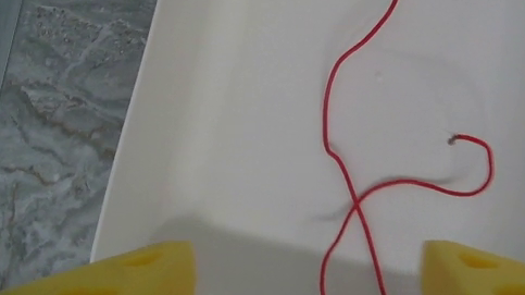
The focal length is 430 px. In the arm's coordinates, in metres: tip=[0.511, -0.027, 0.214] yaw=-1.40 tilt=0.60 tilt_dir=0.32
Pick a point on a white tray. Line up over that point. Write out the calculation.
White tray: pixel (511, 44)
Where the gripper would land: (337, 198)
Offset right in the image ≈ 0.115 m
Offset up in the image ≈ 0.099 m
Image right, in the arm's axes = (cos(yaw), sin(yaw)) = (cos(-1.40), sin(-1.40)) = (0.170, -0.985)
Image up, in the arm's axes = (-sin(yaw), cos(yaw)) = (0.985, 0.170)
Move = offset right × image right + offset up × image up = 0.115 × (0.170, -0.985) + 0.099 × (0.985, 0.170) = (0.117, -0.096) m
Goal = tip + move = (0.511, -0.027) + (0.117, -0.096) = (0.628, -0.123) m
Length of the move = √(0.117² + (-0.096)²) = 0.151 m
Lined up before the move (within 0.02 m)? 0.151 ≥ 0.02, so no
